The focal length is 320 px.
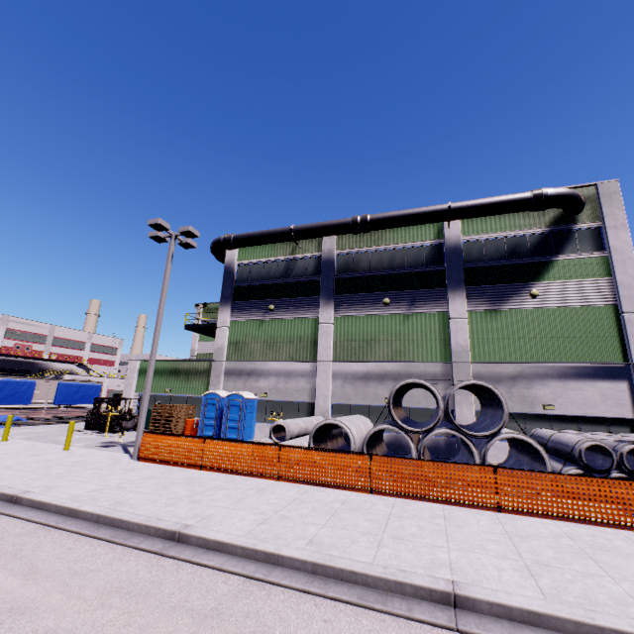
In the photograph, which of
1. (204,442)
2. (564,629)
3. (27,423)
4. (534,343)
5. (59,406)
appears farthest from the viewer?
(59,406)

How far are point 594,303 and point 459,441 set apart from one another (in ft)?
32.9

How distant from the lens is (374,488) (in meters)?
9.27

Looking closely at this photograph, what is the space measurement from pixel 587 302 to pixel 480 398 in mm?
7974

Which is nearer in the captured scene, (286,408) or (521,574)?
(521,574)

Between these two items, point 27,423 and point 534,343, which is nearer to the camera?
point 534,343

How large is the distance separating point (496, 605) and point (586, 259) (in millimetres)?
18858

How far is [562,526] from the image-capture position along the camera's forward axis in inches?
293

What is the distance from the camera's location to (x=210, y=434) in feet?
64.3

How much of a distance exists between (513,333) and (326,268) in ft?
38.8

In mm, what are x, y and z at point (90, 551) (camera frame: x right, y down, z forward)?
(-4190, 4336, 5867)

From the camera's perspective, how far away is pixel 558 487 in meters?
7.91

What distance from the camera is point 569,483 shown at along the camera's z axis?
7863mm

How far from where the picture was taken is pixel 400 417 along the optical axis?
13.8 meters

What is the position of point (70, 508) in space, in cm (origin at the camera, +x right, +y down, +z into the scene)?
(-561, 437, 723)

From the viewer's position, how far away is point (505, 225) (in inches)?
743

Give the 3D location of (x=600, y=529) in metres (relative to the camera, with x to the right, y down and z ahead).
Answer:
(6.59, 4.93, 7.36)

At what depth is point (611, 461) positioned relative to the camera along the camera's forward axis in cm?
1020

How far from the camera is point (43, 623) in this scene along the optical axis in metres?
4.03

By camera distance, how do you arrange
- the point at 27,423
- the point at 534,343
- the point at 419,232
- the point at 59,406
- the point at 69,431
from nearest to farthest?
1. the point at 69,431
2. the point at 534,343
3. the point at 419,232
4. the point at 27,423
5. the point at 59,406

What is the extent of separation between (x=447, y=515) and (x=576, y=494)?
3.19 m

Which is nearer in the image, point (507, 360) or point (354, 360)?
point (507, 360)

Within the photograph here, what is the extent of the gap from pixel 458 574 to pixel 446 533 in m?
1.71
